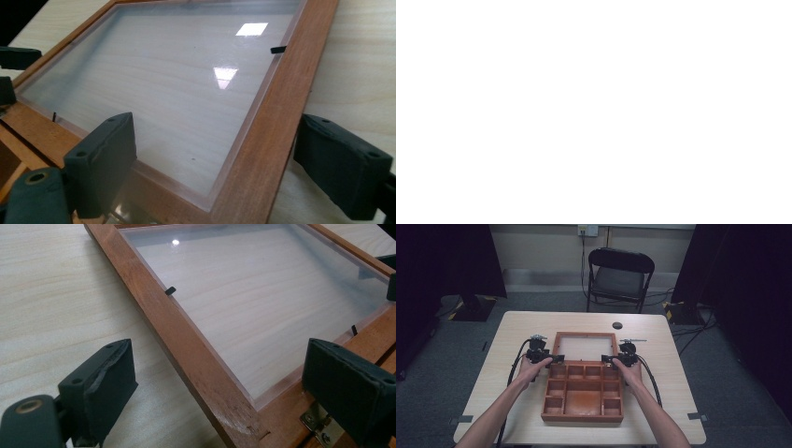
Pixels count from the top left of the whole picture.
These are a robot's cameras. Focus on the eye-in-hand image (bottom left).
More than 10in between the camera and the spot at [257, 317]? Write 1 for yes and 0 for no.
0
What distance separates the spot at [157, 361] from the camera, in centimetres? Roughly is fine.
13cm.
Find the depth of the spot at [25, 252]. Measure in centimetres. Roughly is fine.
14cm.
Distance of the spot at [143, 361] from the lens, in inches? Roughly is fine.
5in.
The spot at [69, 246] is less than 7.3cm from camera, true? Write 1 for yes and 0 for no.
0
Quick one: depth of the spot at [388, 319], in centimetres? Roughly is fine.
15cm.
